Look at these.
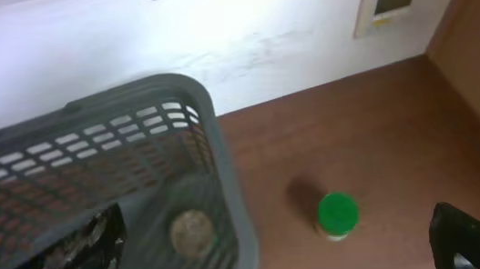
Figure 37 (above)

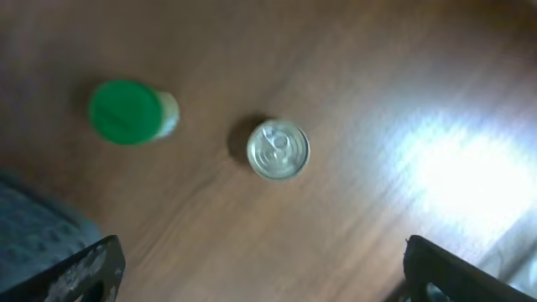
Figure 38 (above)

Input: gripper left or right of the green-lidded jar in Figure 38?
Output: Right
